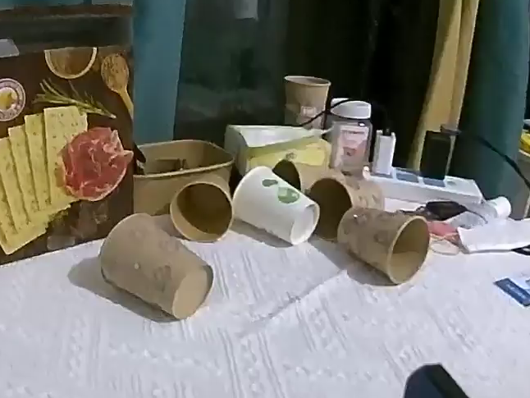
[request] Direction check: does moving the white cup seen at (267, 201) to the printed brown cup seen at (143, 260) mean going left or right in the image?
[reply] Left
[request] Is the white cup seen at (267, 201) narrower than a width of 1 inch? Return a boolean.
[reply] False
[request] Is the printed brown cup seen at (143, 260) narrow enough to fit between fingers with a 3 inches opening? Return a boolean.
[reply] True
